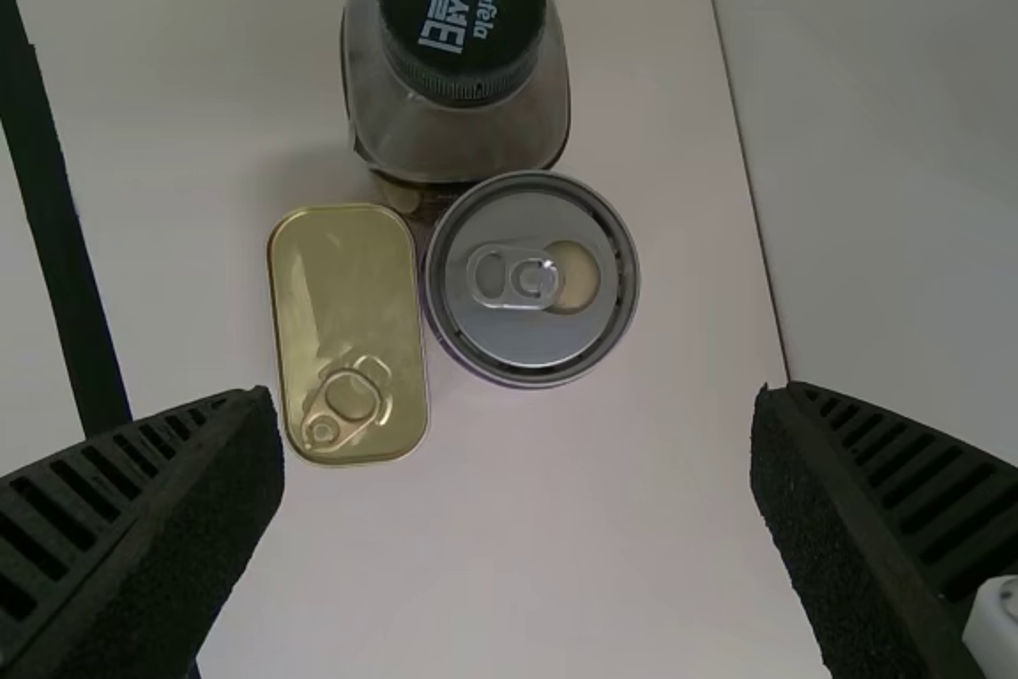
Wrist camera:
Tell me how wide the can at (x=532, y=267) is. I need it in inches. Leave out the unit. 2.2
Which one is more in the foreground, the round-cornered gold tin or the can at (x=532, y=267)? can
